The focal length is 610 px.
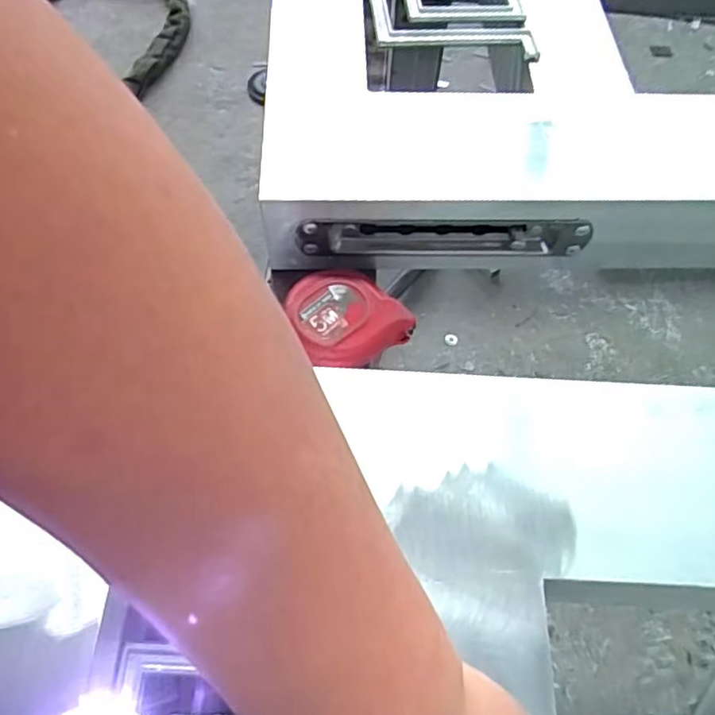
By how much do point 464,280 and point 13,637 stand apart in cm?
80.0

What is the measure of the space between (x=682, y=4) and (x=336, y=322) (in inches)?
33.38

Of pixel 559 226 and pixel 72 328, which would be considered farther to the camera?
pixel 559 226

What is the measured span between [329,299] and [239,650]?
25.9cm

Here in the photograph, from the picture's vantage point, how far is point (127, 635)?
278 millimetres

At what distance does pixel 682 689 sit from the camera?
698mm

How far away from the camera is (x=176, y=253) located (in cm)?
12.7

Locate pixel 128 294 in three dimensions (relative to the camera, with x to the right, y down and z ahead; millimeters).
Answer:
(-46, -13, 120)

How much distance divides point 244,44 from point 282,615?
4.347ft

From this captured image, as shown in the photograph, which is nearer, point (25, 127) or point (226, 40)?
point (25, 127)

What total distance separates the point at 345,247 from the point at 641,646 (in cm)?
61.6

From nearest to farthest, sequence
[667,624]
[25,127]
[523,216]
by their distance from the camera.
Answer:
[25,127] → [523,216] → [667,624]

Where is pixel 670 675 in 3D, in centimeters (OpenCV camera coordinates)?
(36.3, 36.9, 70.3)

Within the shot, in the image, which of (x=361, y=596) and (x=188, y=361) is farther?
(x=361, y=596)

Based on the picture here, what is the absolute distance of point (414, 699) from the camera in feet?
0.53

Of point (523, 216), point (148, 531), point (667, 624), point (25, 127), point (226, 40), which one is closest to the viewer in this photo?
point (25, 127)

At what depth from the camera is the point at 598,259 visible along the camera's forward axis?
431 millimetres

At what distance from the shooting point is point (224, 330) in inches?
5.19

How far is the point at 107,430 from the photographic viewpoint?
123mm

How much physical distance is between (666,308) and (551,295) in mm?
175

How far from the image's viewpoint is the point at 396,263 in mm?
430

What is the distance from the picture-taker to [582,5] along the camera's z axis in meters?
0.59

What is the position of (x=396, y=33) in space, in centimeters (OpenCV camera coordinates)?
(2.9, -24.1, 45.1)
